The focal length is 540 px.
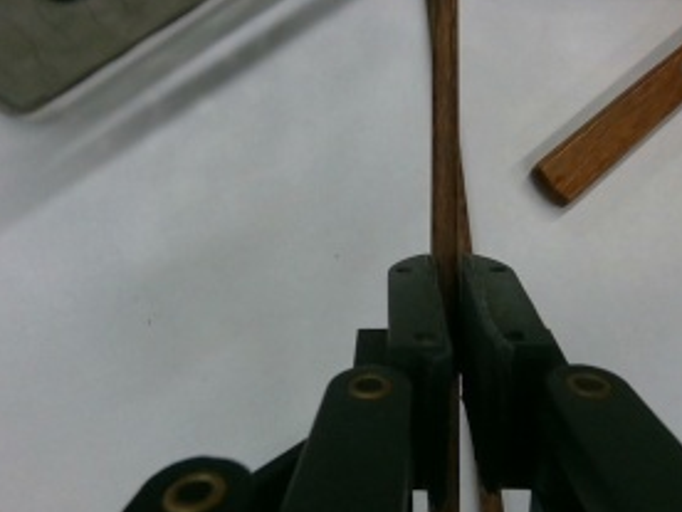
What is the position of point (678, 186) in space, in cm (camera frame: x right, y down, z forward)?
(11.2, -2.3, 16.7)

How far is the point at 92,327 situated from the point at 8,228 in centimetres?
3.9

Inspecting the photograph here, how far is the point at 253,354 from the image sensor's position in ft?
0.54

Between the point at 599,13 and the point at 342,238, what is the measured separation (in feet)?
0.38

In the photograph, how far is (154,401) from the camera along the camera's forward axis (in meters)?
0.17

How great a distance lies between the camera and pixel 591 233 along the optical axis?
16.6 centimetres

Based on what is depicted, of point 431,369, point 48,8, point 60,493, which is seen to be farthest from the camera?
point 60,493

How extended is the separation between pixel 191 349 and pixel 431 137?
0.323 feet

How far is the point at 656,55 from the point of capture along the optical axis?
6.75 inches

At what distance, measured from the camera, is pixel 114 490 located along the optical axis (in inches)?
6.42

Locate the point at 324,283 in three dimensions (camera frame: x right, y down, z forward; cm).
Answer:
(-0.4, 0.8, 16.7)

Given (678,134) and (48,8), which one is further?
(678,134)

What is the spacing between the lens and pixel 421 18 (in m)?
0.17

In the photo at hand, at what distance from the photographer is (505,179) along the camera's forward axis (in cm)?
16.9

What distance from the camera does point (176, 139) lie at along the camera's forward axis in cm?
17.3

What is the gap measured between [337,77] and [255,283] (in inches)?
2.76

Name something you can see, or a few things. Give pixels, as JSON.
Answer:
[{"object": "chopstick", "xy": [443, 115]}]
